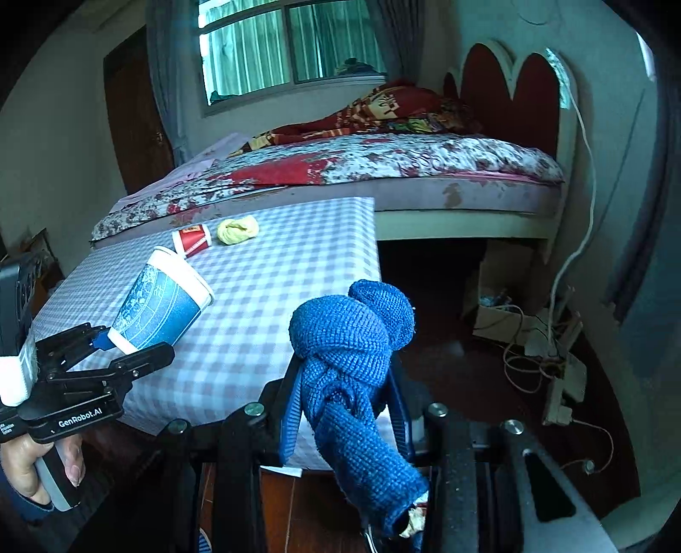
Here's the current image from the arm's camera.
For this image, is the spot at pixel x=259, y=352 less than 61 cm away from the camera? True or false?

True

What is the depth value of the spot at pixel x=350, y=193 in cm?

67.8 cm

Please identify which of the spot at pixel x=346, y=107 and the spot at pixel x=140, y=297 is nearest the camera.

The spot at pixel x=140, y=297

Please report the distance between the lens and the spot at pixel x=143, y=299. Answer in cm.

15.1 cm

